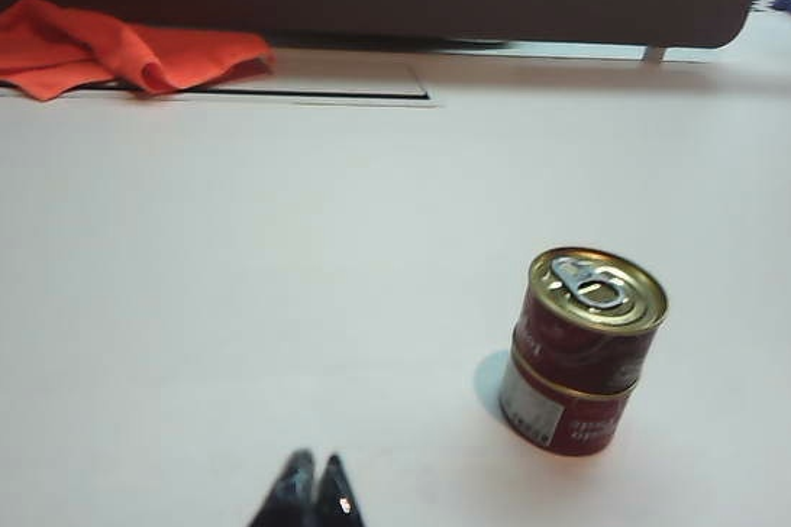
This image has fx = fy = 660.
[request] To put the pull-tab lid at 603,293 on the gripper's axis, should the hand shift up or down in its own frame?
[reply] Down.
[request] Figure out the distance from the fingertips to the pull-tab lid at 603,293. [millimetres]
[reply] 183 mm.
